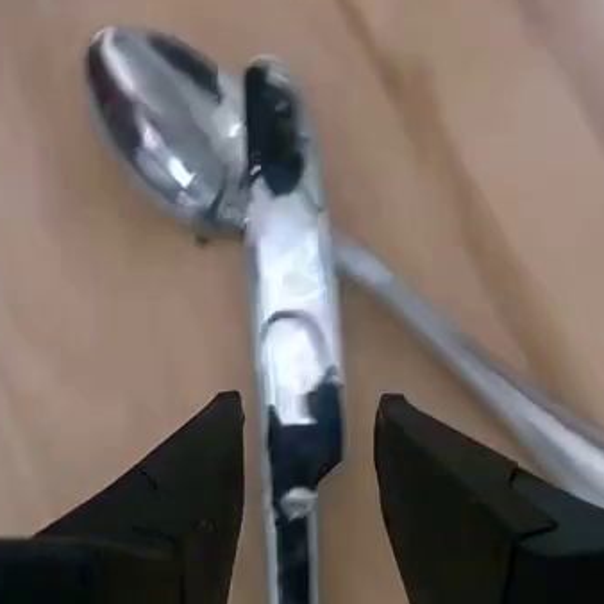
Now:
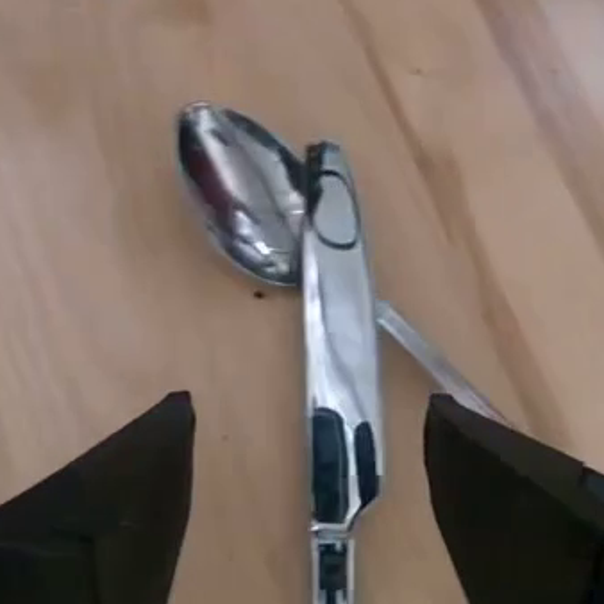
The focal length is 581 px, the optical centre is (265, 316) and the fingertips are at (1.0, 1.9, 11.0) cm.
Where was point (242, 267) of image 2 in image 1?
[177, 212]
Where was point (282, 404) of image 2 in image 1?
[229, 361]
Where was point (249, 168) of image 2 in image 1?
[172, 96]
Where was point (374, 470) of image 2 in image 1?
[337, 430]
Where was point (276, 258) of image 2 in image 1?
[215, 199]
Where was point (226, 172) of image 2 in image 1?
[144, 102]
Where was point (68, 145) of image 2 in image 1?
out of view
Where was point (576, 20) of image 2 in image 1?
out of view
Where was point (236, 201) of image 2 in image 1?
[161, 135]
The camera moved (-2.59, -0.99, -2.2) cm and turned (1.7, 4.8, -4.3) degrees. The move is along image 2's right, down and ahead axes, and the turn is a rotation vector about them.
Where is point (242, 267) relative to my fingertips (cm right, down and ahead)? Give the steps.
Same point in image 1: (177, 212)
Lens distortion: small
Without the rotation = (177, 212) rotated by (-1.7, -4.8, 4.3) degrees = (135, 220)
Disparity in x = 135 - 242 = -107 px
Pixels from centre = 135 - 265 = -130 px
Depth = (focal length × move right - pixels from centre × move ahead) / disparity = (581 × (-2.59) - (-130) × (-2.2)) / (-107) = (-1504.79 - 286) / (-107) = -1790.79 / (-107) = 16.7 cm
Right of the camera = (x - centre x) × depth / focal length = (242 - 265) × 16.7 / 581 = -0.7 cm
Down from the camera = (y - centre y) × depth / focal length = (267 - 316) × 16.7 / 581 = -1.4 cm
Offset = (right, down, depth) - fingertips = (-0.7, -1.4, 16.7) - (1.0, 1.9, 11.0) = (-1.7, -3.3, 5.7) cm
Between the fingers? no
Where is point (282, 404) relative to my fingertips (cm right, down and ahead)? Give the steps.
Same point in image 1: (229, 361)
Lens distortion: small
Without the rotation = (229, 361) rotated by (-1.7, -4.8, 4.3) degrees = (176, 374)
Disparity in x = 176 - 282 = -106 px
Pixels from centre = 176 - 265 = -89 px
Depth = (focal length × move right - pixels from centre × move ahead) / disparity = (581 × (-2.59) - (-89) × (-2.2)) / (-106) = (-1504.79 - 195.8) / (-106) = -1700.59 / (-106) = 16.0 cm
Right of the camera = (x - centre x) × depth / focal length = (282 - 265) × 16.0 / 581 = 0.5 cm
Down from the camera = (y - centre y) × depth / focal length = (404 - 316) × 16.0 / 581 = 2.4 cm
Offset = (right, down, depth) - fingertips = (0.5, 2.4, 16.0) - (1.0, 1.9, 11.0) = (-0.5, 0.5, 5.0) cm
Between the fingers? no
